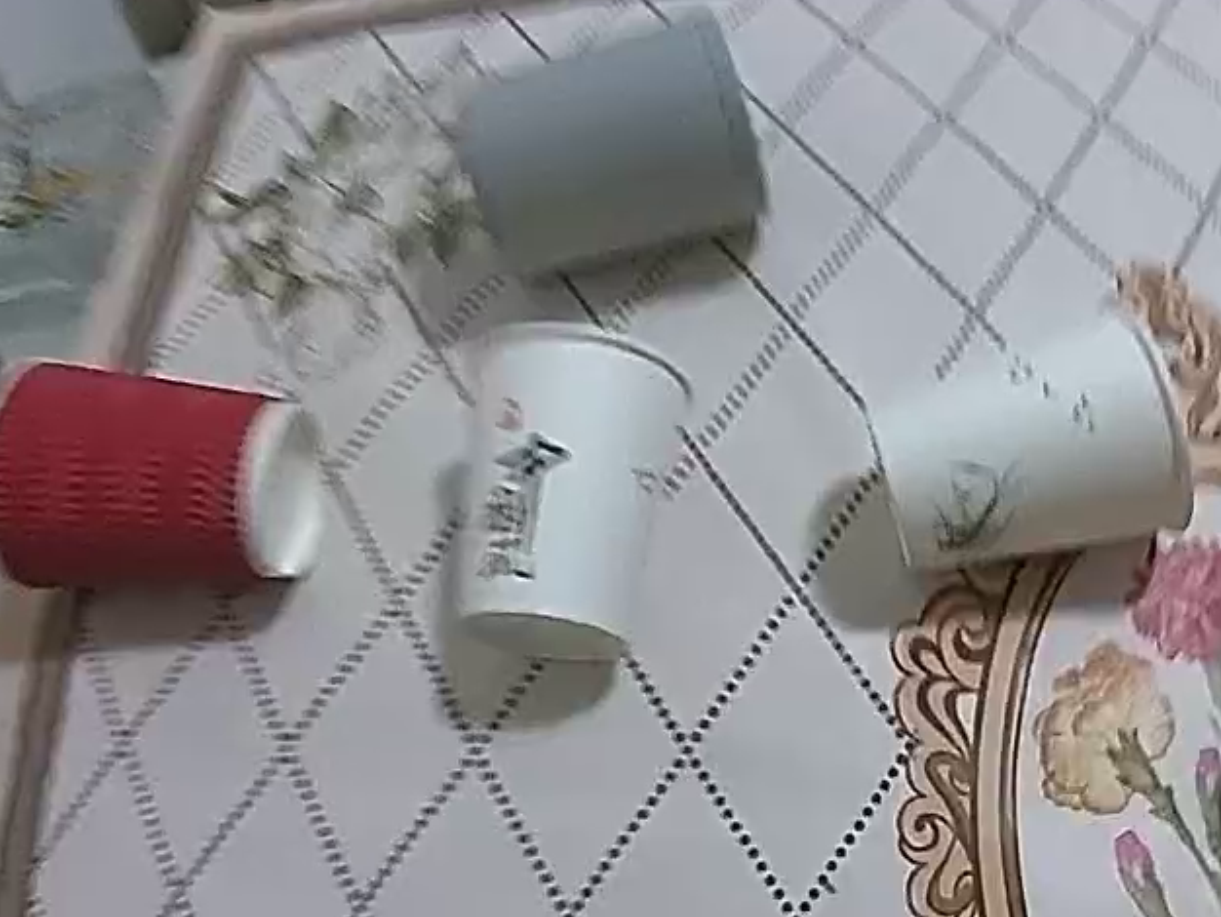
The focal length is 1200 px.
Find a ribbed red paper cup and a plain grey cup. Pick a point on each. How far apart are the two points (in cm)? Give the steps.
Ribbed red paper cup: at (141, 504), depth: about 36.8 cm
Plain grey cup: at (613, 153), depth: about 39.2 cm
Offset across the image: about 19.6 cm
Depth offset = 39.2 - 36.8 = 2.4 cm
Straight-line distance = sqrt(offset across the image^2 + depth offset^2) = sqrt(19.6^2 + 2.4^2) = 19.7 cm
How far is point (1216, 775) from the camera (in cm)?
32.7
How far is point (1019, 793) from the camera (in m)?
0.34
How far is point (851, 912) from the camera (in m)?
0.33
